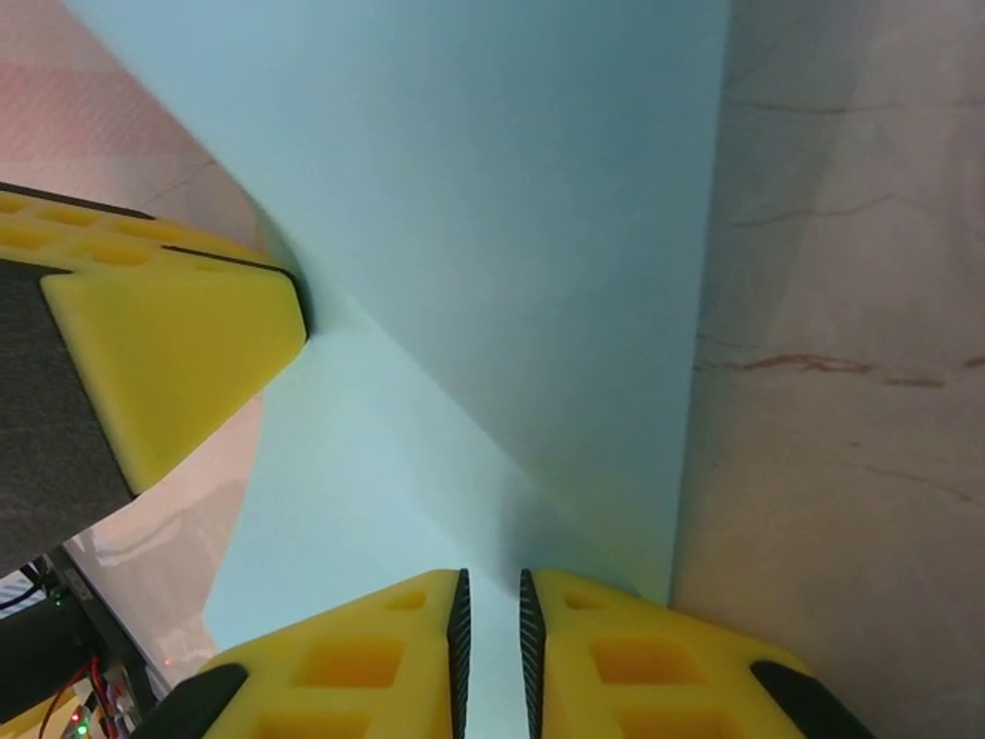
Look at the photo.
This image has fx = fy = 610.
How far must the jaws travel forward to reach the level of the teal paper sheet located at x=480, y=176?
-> 0.012 m
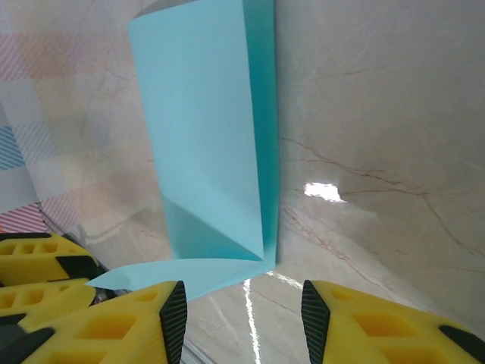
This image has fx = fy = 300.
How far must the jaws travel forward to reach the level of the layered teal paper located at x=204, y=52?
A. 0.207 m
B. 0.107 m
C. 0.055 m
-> C
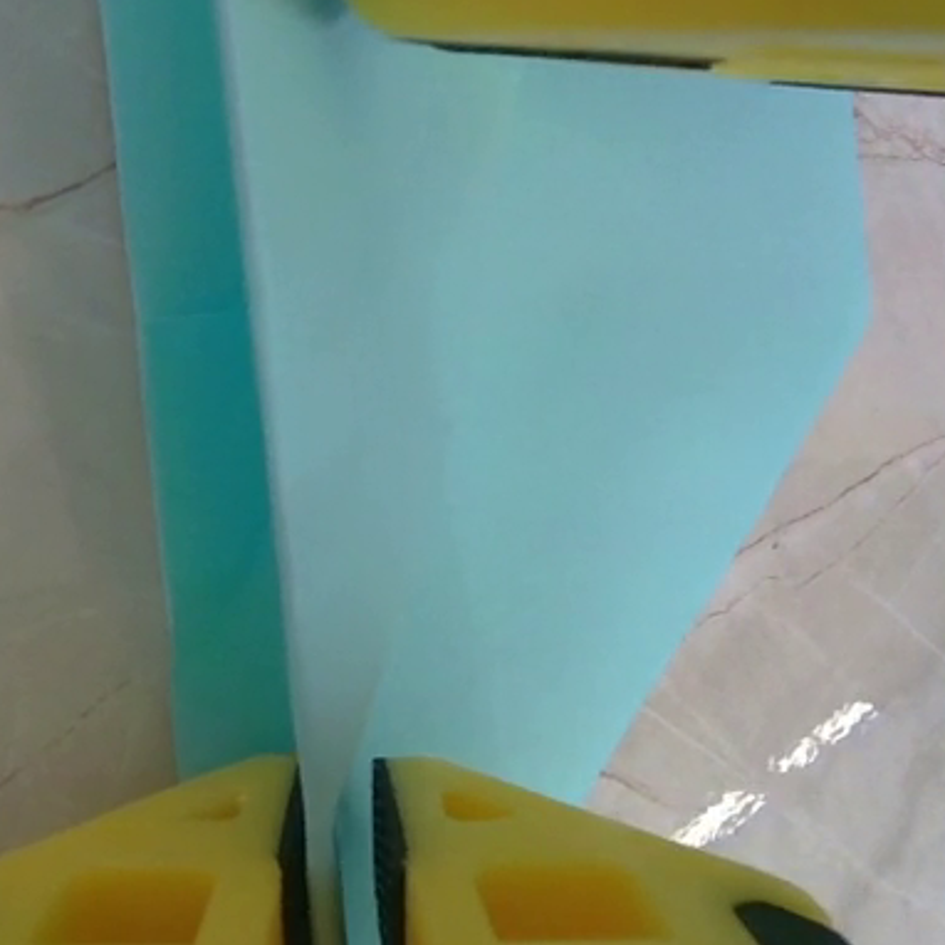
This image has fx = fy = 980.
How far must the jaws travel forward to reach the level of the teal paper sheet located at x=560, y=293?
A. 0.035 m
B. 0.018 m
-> A
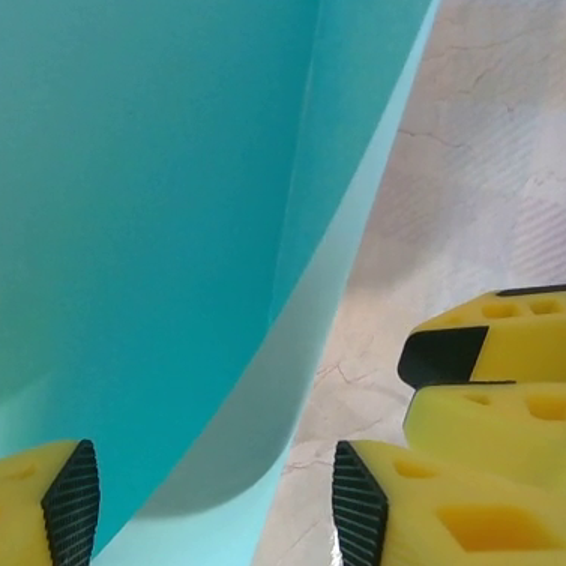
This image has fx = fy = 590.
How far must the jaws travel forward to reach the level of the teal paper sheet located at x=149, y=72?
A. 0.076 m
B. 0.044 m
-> B
